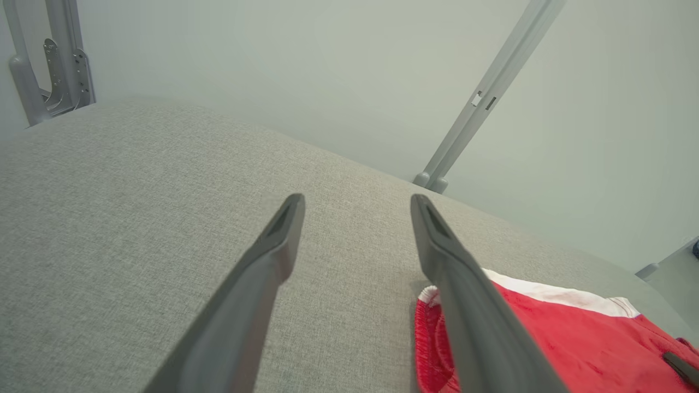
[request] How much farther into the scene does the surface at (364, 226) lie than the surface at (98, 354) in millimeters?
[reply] Around 155 millimeters deeper.
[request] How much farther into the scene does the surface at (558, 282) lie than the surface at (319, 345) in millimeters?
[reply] Around 164 millimeters deeper.
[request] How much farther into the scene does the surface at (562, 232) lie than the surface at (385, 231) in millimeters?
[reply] Around 557 millimeters deeper.
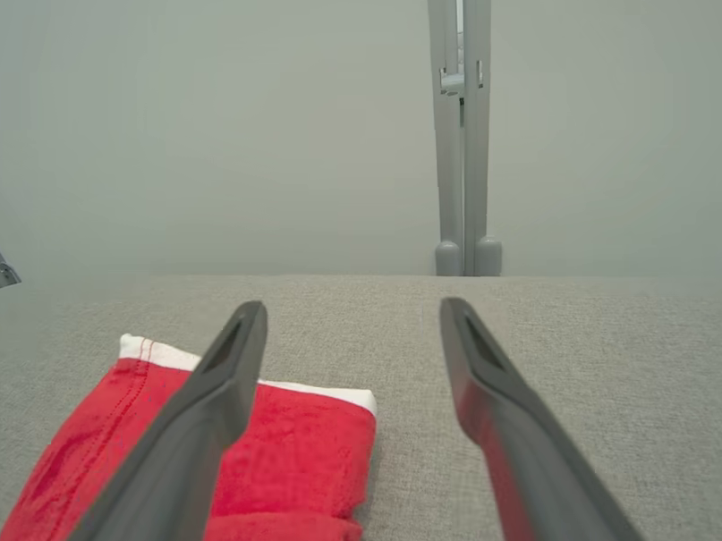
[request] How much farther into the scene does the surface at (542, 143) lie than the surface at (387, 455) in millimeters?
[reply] Around 380 millimeters deeper.
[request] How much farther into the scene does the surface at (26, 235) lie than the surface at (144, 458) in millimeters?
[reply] Around 788 millimeters deeper.
